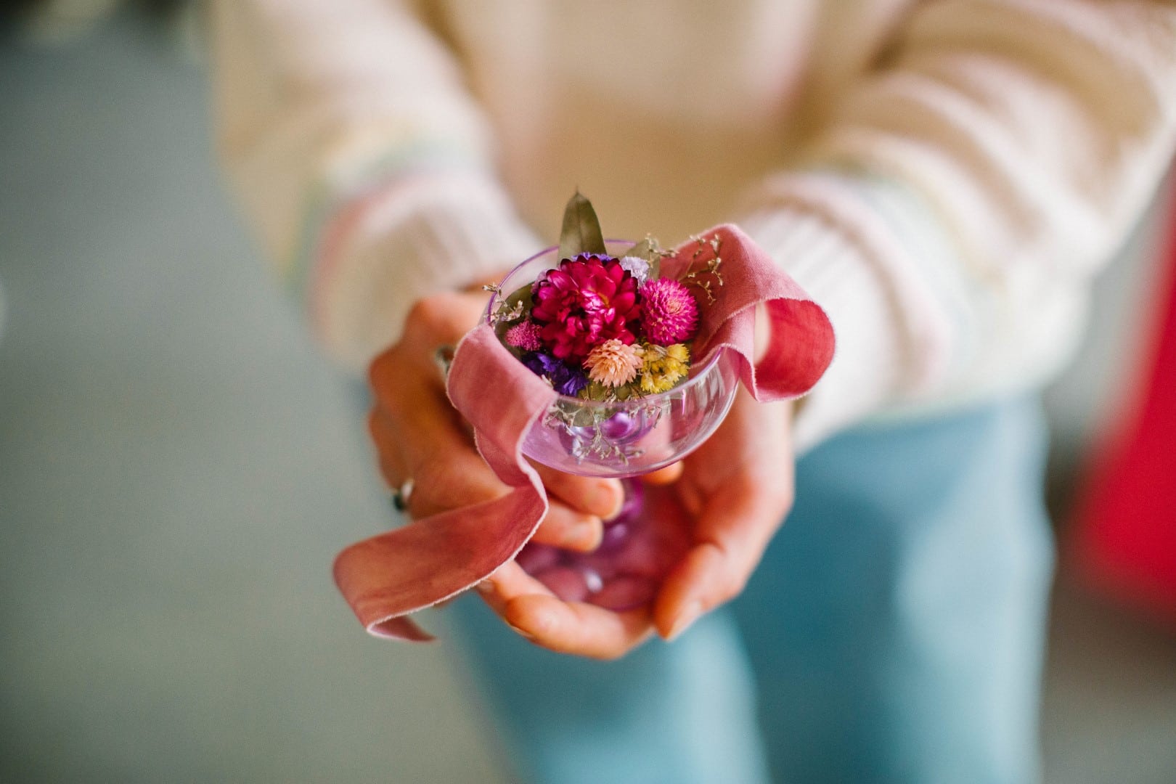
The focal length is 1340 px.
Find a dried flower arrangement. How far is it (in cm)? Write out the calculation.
Location: (605, 315)
Endpoints: (491, 315), (696, 317)
Span in the image = sqrt((696 - 491)^2 + (317 - 315)^2) = 205 px
Real span: about 6.3 cm
Depth = focal length * real span / span in the image = 1340 * 6.3 / 205 = 41.2 cm
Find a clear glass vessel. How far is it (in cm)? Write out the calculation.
Location: (620, 455)
Endpoints: (620, 607), (623, 243)
Span in the image = sqrt((623 - 620)^2 + (607 - 243)^2) = 364 px
Real span: about 12.1 cm
Depth = focal length * real span / span in the image = 1340 * 12.1 / 364 = 44.5 cm
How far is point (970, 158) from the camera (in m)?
0.557
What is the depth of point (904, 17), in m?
0.625
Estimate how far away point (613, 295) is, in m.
0.409
